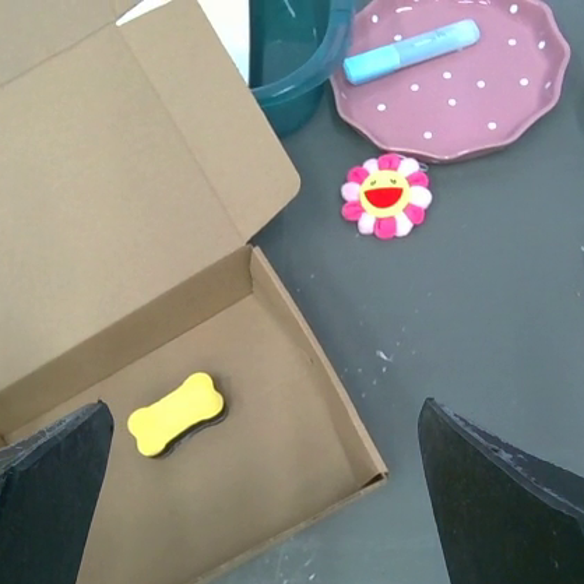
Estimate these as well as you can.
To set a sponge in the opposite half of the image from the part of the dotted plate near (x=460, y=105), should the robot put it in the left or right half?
Left
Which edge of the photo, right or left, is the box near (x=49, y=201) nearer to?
Left
